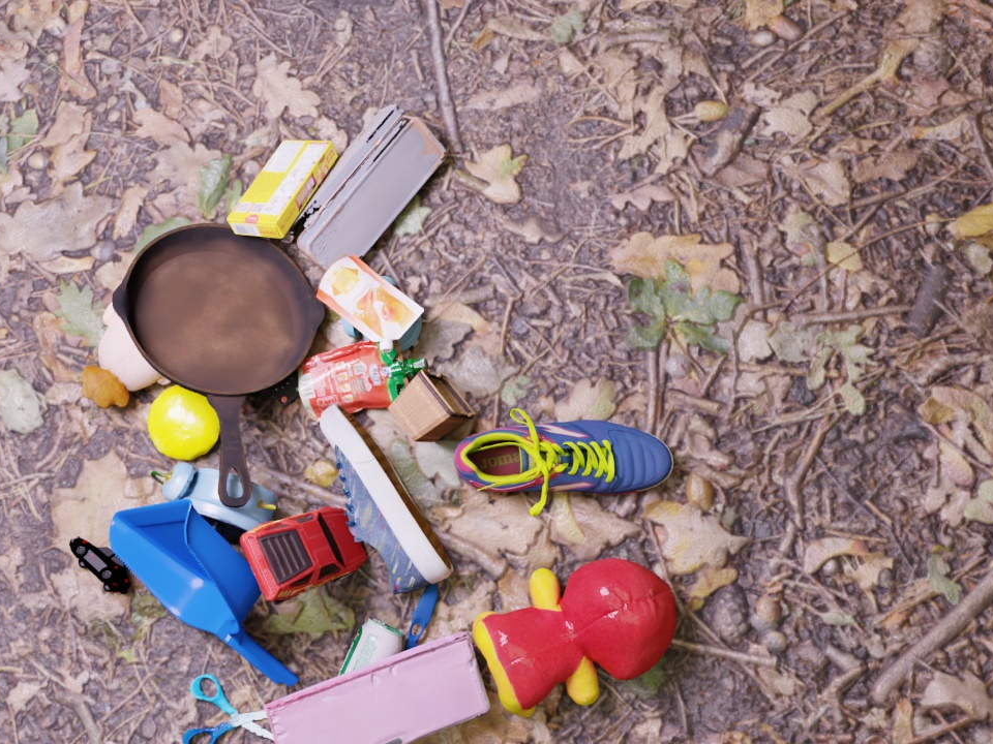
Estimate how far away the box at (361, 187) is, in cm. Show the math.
Edge pixels: (422, 120), (310, 257)
True size ~ 21.9 cm
Apparent size = sqrt((422 - 310)**2 + (257 - 120)**2) = 177 px
Focal length ~ 950 px
Depth = focal length * true size / apparent size = 950 * 21.9 / 177 = 117.5 cm
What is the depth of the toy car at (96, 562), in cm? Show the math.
Edge pixels: (74, 538), (128, 591)
True size ~ 9.1 cm
Apparent size = sqrt((128 - 74)**2 + (591 - 538)**2) = 76 px
Depth = focal length * true size / apparent size = 950 * 9.1 / 76 = 113.8 cm
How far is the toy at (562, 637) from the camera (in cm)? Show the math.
Edge pixels: (494, 682), (666, 582)
True size ~ 21.2 cm
Apparent size = sqrt((666 - 494)**2 + (682 - 582)**2) = 199 px
Depth = focal length * true size / apparent size = 950 * 21.2 / 199 = 101.2 cm
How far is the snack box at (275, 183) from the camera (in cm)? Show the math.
Edge pixels: (320, 140), (250, 236)
True size ~ 14.5 cm
Apparent size = sqrt((320 - 250)**2 + (236 - 140)**2) = 119 px
Depth = focal length * true size / apparent size = 950 * 14.5 / 119 = 115.8 cm
